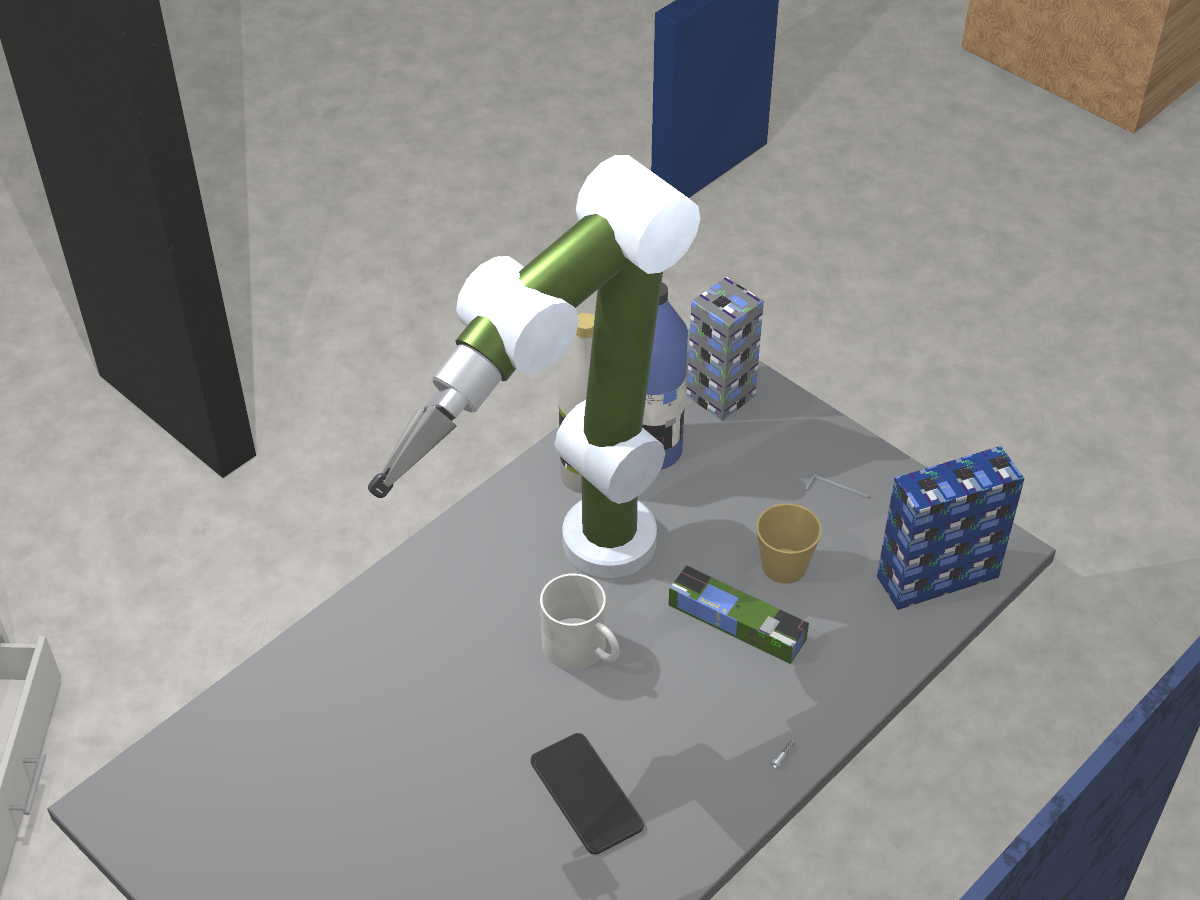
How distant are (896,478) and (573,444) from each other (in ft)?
1.36

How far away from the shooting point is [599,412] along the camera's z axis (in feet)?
7.39

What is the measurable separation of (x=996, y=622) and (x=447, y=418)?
1.53 meters

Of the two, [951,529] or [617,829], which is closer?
[617,829]

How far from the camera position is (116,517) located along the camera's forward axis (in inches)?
133.67

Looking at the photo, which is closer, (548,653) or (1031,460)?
(548,653)

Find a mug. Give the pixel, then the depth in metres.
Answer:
(575, 608), 2.372 metres

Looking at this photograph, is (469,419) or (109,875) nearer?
(109,875)

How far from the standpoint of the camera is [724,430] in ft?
8.61

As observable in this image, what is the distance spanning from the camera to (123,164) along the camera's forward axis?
296.6cm

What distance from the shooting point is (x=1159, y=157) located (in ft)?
13.52

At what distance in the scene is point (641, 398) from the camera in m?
2.25

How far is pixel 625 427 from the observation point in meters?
2.27

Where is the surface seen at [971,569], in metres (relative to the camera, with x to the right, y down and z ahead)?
(0.496, 0.160, 2.396)

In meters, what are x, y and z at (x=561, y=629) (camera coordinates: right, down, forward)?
(-0.049, 0.228, 2.276)

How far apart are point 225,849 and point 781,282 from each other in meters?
2.05

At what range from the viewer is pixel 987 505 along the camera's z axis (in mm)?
2300

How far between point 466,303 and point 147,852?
2.507ft
